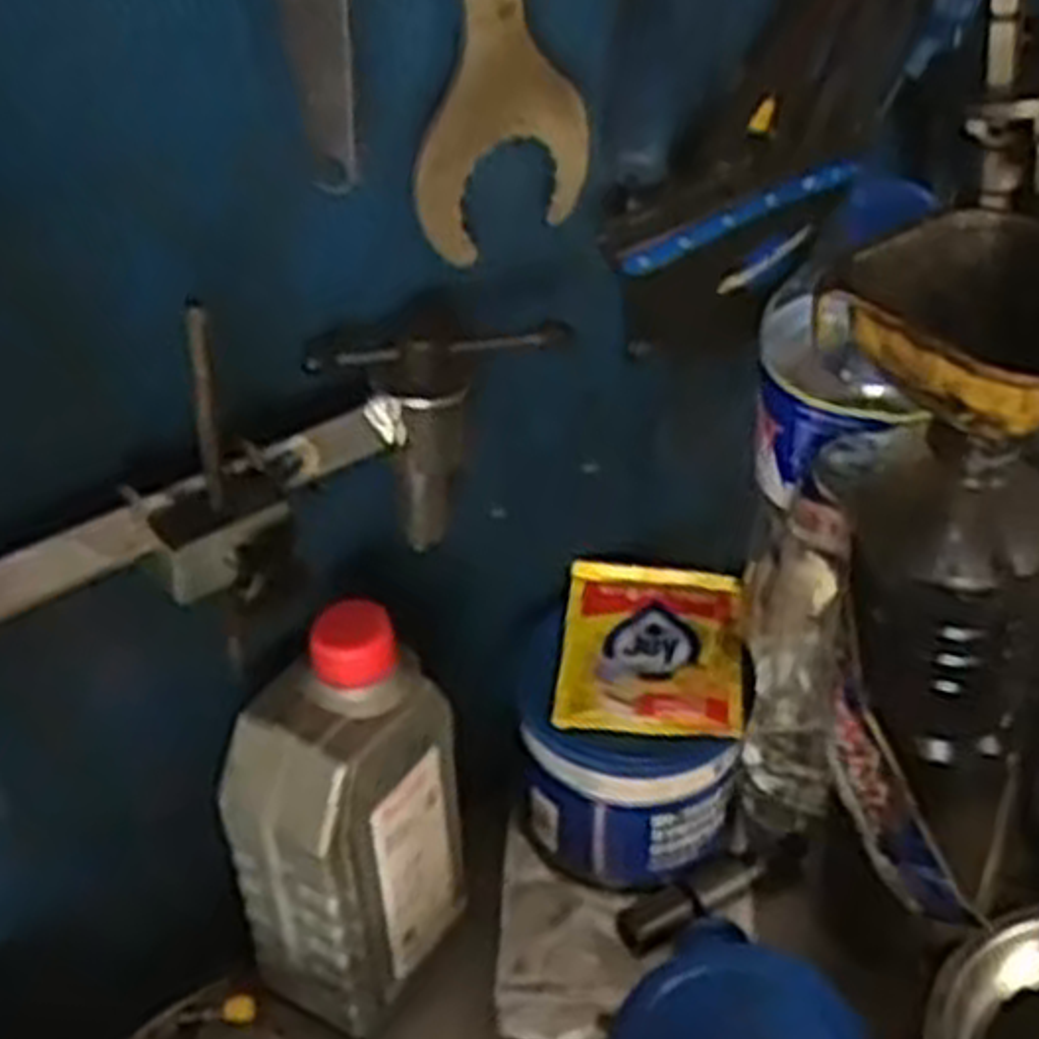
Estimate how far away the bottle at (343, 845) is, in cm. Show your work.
Opposite edges: (330, 605), (363, 1038)
Actual size ≈ 17.0 cm
Size in pixels = √((363 - 330)² + (1038 - 605)²) = 434 px
Focal length ≈ 1480 px
Depth = focal length × actual size / size in pixels = 1480 × 17.0 / 434 = 58.0 cm
